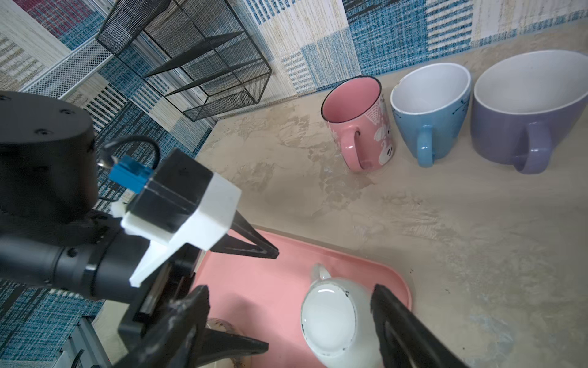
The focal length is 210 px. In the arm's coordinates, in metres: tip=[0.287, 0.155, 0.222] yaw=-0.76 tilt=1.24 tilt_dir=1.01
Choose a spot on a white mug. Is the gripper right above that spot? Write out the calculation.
White mug: pixel (337, 325)
Where the gripper would land: (355, 330)
Error right in the picture: about -0.013 m
Error up in the picture: about 0.004 m
Picture right, in the arm's axes = (cos(yaw), sin(yaw)) = (cos(-0.76), sin(-0.76)) = (0.725, -0.689)
Picture up, in the arm's axes = (-sin(yaw), cos(yaw)) = (0.689, 0.725)
Move = error right * picture right + error up * picture up = -0.013 * (0.725, -0.689) + 0.004 * (0.689, 0.725) = (-0.007, 0.012) m
Goal = tip + move = (0.287, 0.155) + (-0.007, 0.012) = (0.280, 0.167) m
Distance to move = sqrt((-0.007)^2 + 0.012^2) = 0.014 m
Lined up (within 0.02 m)? 0.014 < 0.02, so yes
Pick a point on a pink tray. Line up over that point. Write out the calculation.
Pink tray: pixel (258, 289)
Where the gripper would land: (355, 330)
Error right in the picture: about -0.178 m
Error up in the picture: about 0.077 m
Picture right, in the arm's axes = (cos(yaw), sin(yaw)) = (cos(-0.76), sin(-0.76)) = (0.725, -0.689)
Picture up, in the arm's axes = (-sin(yaw), cos(yaw)) = (0.689, 0.725)
Move = error right * picture right + error up * picture up = -0.178 * (0.725, -0.689) + 0.077 * (0.689, 0.725) = (-0.076, 0.178) m
Goal = tip + move = (0.287, 0.155) + (-0.076, 0.178) = (0.211, 0.333) m
Distance to move = sqrt((-0.076)^2 + 0.178^2) = 0.194 m
Lined up before the move (within 0.02 m)? 0.194 >= 0.02, so no
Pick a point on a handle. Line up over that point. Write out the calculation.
Handle: pixel (425, 132)
Where the gripper would land: (355, 330)
Error right in the picture: about 0.117 m
Error up in the picture: about 0.170 m
Picture right, in the arm's axes = (cos(yaw), sin(yaw)) = (cos(-0.76), sin(-0.76)) = (0.725, -0.689)
Picture up, in the arm's axes = (-sin(yaw), cos(yaw)) = (0.689, 0.725)
Move = error right * picture right + error up * picture up = 0.117 * (0.725, -0.689) + 0.170 * (0.689, 0.725) = (0.202, 0.043) m
Goal = tip + move = (0.287, 0.155) + (0.202, 0.043) = (0.489, 0.198) m
Distance to move = sqrt(0.202^2 + 0.043^2) = 0.207 m
Lined up before the move (within 0.02 m)? 0.207 >= 0.02, so no
